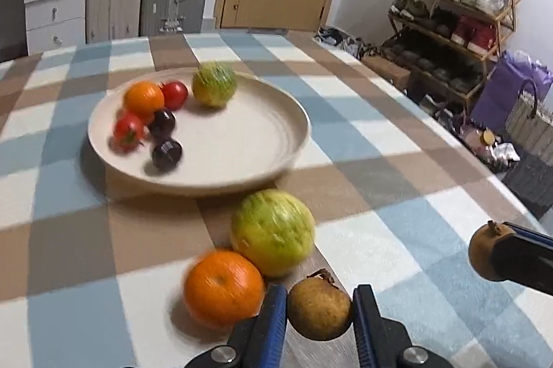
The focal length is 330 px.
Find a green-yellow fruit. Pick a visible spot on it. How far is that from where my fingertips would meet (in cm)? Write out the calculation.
Where the fingertips would meet: at (319, 292), depth ≈ 13.1 cm
Green-yellow fruit: at (273, 229), depth ≈ 16.6 cm
Ahead = object depth - fingertip depth = 16.6 - 13.1 = 3.5 cm
Right of the fingertips ≈ -2.3 cm
Down from the fingertips ≈ -2.4 cm
Distance = sqrt(ahead^2 + right^2 + down^2) = sqrt(3.5^2 + (-2.3)^2 + (-2.4)^2) = 4.8 cm
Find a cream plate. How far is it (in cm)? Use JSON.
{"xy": [241, 146], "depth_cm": 27.6}
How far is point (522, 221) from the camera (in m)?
0.320
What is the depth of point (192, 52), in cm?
42.1
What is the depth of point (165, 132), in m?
0.248
